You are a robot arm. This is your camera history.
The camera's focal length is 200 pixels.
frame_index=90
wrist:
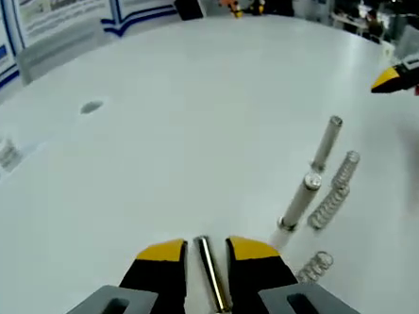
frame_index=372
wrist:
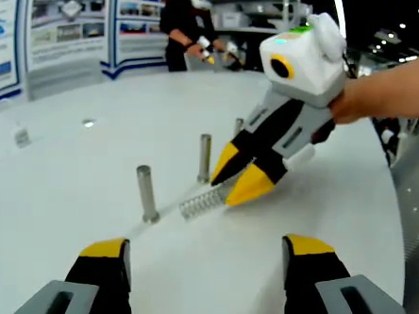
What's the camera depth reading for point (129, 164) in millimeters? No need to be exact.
Estimated at 261 millimeters.
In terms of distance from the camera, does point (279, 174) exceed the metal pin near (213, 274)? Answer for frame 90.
yes
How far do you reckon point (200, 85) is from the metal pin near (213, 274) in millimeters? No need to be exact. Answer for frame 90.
About 277 millimeters apart.
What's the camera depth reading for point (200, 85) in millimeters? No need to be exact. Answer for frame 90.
The camera is 312 millimeters from point (200, 85).
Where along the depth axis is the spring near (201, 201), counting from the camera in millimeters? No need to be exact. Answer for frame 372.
Its depth is about 200 millimeters.
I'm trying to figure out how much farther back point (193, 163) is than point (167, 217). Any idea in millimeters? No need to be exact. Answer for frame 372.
Point (193, 163) is 88 millimeters farther back.
